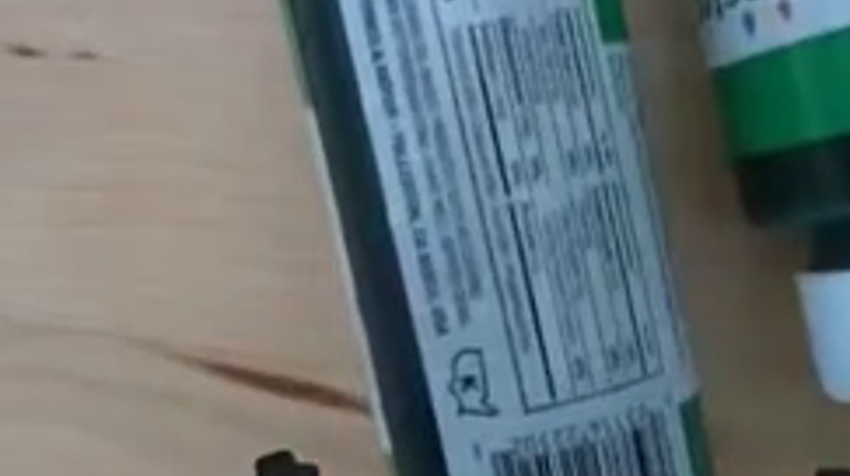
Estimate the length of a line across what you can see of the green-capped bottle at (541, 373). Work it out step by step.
Physical size ≈ 3.3 cm
Endpoints: (374, 413), (688, 340)
Size in the image = √((688 - 374)² + (413 - 340)²) = 322 px
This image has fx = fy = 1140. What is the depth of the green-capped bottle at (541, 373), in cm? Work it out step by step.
Distance from the camera = focal length × physical size / size in the image = 1140 × 3.3 / 322 = 11.7 cm
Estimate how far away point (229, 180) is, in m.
0.151
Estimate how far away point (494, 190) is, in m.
0.108
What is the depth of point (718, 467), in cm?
14.9
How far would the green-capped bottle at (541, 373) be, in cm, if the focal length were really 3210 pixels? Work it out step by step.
Distance from the camera = focal length × physical size / size in the image = 3210 × 3.3 / 322 = 32.9 cm
